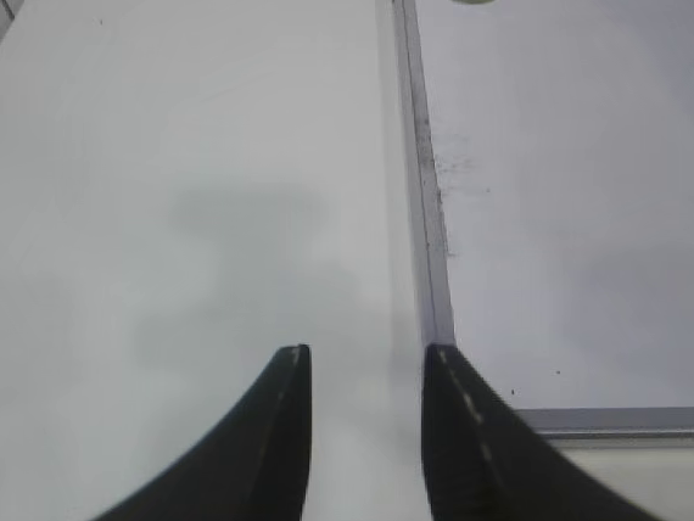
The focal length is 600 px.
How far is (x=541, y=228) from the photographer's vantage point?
38.0cm

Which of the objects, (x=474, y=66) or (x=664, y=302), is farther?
(x=474, y=66)

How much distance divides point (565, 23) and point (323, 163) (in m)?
0.25

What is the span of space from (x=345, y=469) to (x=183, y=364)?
10.8cm

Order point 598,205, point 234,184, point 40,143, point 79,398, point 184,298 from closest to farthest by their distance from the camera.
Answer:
point 79,398 < point 184,298 < point 598,205 < point 234,184 < point 40,143

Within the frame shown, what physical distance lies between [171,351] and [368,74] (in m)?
0.27

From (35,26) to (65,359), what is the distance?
0.34 m

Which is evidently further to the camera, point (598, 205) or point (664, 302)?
point (598, 205)

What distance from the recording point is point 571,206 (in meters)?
0.39

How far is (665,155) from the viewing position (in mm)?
410

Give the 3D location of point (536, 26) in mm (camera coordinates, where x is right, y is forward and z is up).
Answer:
(160, 498, 198)

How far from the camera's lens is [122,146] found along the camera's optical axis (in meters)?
0.44

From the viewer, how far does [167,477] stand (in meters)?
0.07

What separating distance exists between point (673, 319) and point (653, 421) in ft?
0.21

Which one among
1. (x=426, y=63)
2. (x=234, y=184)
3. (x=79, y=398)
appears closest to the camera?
(x=79, y=398)

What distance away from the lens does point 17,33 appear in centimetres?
52.7

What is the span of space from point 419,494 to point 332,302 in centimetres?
11.6

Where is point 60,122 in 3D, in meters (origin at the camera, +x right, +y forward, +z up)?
(-0.218, 0.458, 0.106)

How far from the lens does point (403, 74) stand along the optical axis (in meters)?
0.47

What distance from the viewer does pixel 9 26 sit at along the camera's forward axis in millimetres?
560

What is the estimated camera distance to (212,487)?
0.07 meters

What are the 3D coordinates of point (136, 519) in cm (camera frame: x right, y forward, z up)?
(-2.2, 6.5, -2.7)

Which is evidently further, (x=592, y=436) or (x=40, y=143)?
(x=40, y=143)
